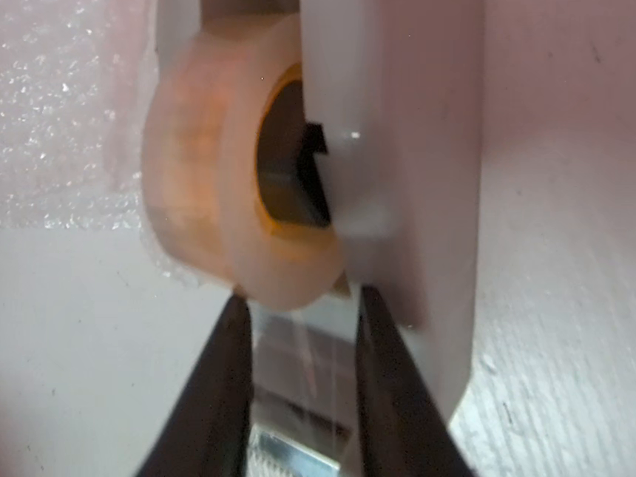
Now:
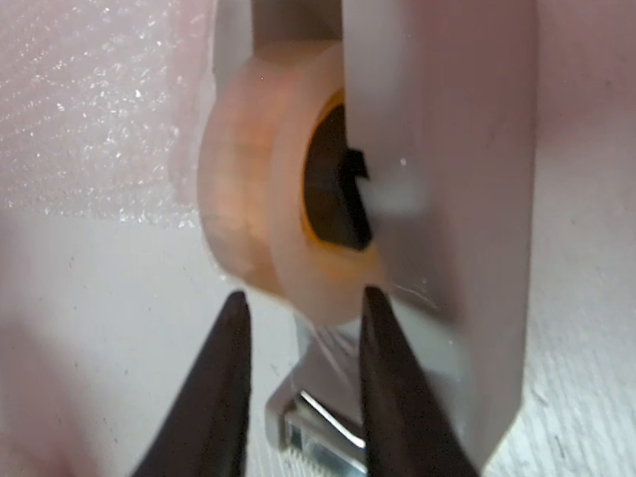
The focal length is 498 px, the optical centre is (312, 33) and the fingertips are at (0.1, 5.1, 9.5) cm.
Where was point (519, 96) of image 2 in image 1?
[468, 70]
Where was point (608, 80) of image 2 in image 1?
[549, 51]
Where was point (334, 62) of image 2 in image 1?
[288, 35]
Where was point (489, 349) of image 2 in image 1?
[442, 323]
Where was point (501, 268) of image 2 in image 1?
[452, 242]
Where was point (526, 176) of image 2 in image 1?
[474, 151]
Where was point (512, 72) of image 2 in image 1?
[462, 45]
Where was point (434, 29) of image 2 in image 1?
out of view
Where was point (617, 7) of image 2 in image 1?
out of view
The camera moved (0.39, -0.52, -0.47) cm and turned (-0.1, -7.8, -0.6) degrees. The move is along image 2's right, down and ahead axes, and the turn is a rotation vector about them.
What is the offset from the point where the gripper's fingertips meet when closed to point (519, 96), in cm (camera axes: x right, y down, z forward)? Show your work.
Same point in image 1: (468, 70)
Lens distortion: small
Without the rotation = (468, 70) rotated by (0.1, 7.8, 0.6) degrees = (546, 73)
Parallax in x = 546 - 519 = 27 px
Pixels from centre = 546 - 312 = 234 px
Depth = (focal length · move right - pixels from centre · move ahead) / parallax = (498 · 0.39 - 234 · (-0.47)) / 27 = (194.22 - (-109.98)) / 27 = 304.2 / 27 = 11.3 cm
Right of the camera = (x - centre x) · depth / focal length = (519 - 312) · 11.3 / 498 = 4.7 cm
Down from the camera = (y - centre y) · depth / focal length = (96 - 33) · 11.3 / 498 = 1.4 cm
Offset = (right, down, depth) - fingertips = (4.7, 1.4, 11.3) - (0.1, 5.1, 9.5) = (4.6, -3.7, 1.8) cm
Is that point where the fingertips would close? no
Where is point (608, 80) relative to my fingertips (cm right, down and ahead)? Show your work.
Same point in image 1: (549, 51)
Lens distortion: small
Without the rotation = (549, 51) rotated by (0.1, 7.8, 0.6) degrees = (638, 55)
Parallax in x = 638 - 608 = 30 px
Pixels from centre = 638 - 312 = 326 px
Depth = (focal length · move right - pixels from centre · move ahead) / parallax = (498 · 0.39 - 326 · (-0.47)) / 30 = (194.22 - (-153.22)) / 30 = 347.44 / 30 = 11.6 cm
Right of the camera = (x - centre x) · depth / focal length = (608 - 312) · 11.6 / 498 = 6.9 cm
Down from the camera = (y - centre y) · depth / focal length = (80 - 33) · 11.6 / 498 = 1.1 cm
Offset = (right, down, depth) - fingertips = (6.9, 1.1, 11.6) - (0.1, 5.1, 9.5) = (6.8, -4.0, 2.1) cm
Is that point where the fingertips would close? no
